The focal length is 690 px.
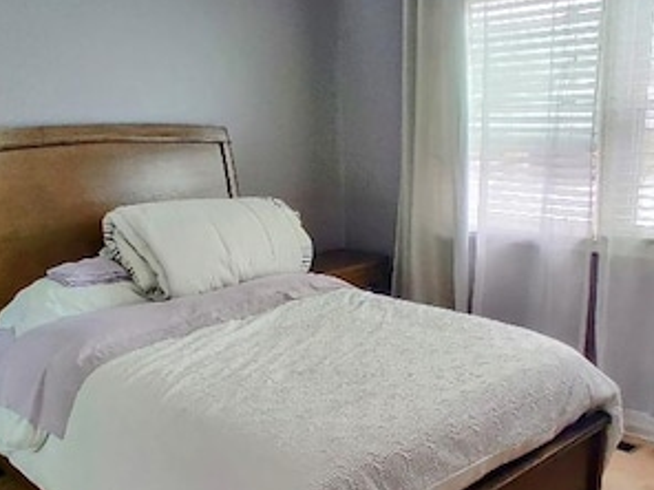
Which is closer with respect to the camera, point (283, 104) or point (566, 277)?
point (566, 277)

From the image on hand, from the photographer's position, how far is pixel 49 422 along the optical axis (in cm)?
206

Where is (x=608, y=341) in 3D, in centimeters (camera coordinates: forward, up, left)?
(302, -43, -125)

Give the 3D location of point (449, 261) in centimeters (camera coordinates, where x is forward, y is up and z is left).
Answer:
(356, -9, -63)

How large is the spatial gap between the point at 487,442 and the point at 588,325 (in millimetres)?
1592

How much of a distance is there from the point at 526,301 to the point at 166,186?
1795 millimetres

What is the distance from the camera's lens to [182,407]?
1.75 meters

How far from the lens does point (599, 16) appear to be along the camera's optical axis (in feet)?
9.56

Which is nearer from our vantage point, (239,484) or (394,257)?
(239,484)

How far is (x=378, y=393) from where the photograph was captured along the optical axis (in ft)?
5.91

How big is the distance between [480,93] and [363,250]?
1102 mm

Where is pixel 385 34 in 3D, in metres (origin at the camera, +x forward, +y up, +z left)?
(3.76, 1.10, -0.31)

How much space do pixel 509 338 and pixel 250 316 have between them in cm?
93

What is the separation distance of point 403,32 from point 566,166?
1.10m

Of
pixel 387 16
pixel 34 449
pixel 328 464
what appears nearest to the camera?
pixel 328 464

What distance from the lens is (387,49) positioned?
376cm

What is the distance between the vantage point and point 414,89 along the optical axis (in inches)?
140

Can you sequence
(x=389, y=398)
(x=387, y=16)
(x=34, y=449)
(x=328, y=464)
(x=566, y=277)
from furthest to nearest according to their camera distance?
(x=387, y=16), (x=566, y=277), (x=34, y=449), (x=389, y=398), (x=328, y=464)

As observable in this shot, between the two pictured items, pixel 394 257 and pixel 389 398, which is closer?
pixel 389 398

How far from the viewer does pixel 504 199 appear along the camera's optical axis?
3.32 meters

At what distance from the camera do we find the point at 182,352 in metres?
2.13

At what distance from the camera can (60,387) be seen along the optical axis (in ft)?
6.75

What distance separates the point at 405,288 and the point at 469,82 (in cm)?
108
